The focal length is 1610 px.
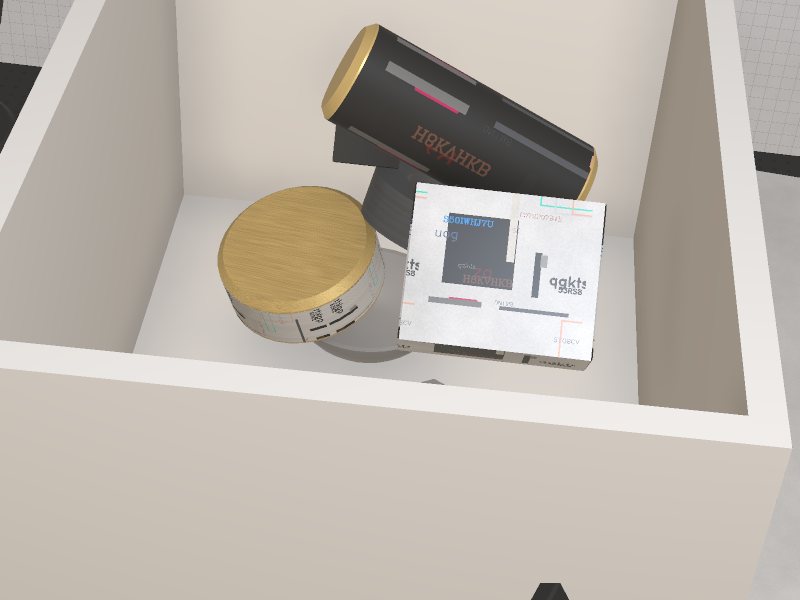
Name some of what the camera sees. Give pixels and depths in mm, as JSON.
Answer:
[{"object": "can", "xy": [451, 122], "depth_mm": 776}]

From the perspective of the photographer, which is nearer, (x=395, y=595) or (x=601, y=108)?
(x=395, y=595)

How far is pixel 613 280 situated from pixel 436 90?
0.701 ft

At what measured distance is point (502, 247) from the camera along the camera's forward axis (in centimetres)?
75.9

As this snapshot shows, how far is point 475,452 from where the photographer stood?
0.549 m

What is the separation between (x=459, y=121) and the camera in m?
0.777

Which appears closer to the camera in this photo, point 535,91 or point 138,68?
point 138,68

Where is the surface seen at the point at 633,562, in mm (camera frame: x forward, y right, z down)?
(577, 84, 94)

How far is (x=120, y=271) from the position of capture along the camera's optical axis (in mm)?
817

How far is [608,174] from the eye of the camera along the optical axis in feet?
3.084

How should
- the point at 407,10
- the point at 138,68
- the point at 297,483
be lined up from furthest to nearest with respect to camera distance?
the point at 407,10, the point at 138,68, the point at 297,483

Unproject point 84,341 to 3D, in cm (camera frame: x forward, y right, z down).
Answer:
(75.3, -14.7, 1.9)

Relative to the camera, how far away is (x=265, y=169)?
0.960 metres

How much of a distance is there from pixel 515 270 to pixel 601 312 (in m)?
0.170

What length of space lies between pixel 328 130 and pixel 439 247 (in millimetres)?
203

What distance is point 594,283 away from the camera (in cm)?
75.6

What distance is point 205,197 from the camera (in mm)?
977

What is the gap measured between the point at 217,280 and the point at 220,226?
50 millimetres
